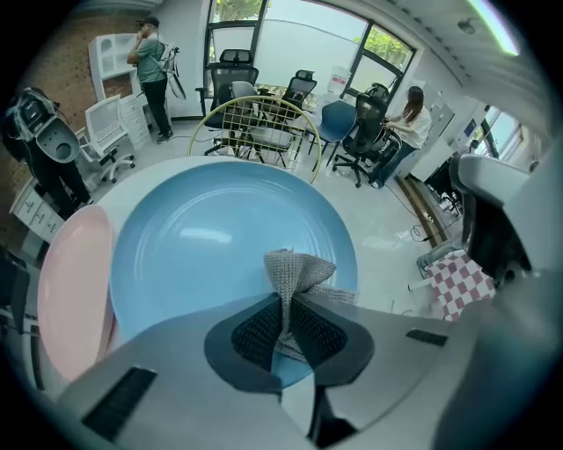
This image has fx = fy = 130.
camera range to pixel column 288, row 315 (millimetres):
83
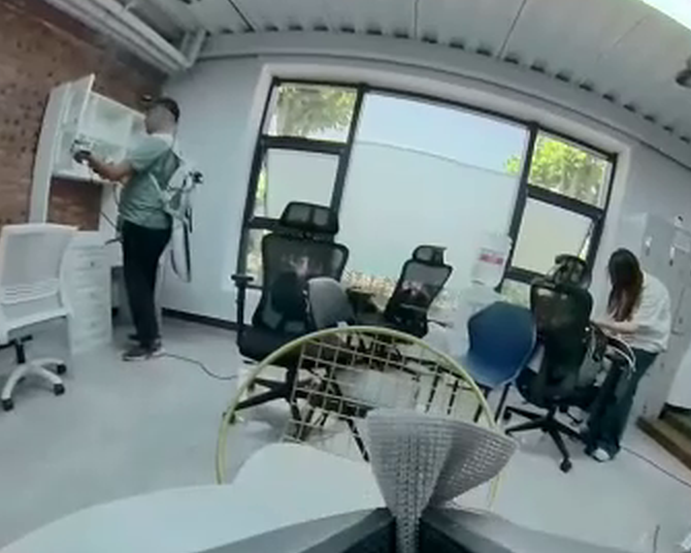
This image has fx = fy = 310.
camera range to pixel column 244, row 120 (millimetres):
2936
